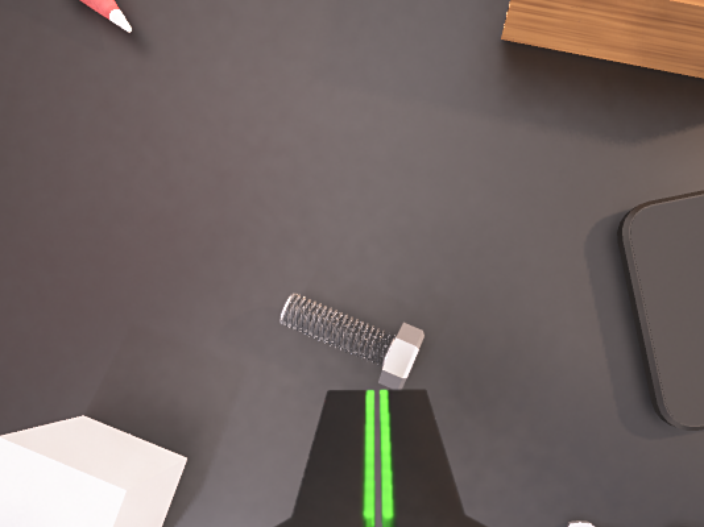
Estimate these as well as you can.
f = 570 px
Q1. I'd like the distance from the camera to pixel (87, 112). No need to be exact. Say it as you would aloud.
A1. Eight inches

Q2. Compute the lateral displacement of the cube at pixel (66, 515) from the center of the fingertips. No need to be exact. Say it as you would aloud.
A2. Left: three inches

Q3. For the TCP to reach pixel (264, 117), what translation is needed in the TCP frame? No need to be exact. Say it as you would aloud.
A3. Left: two inches, up: two inches, forward: five inches

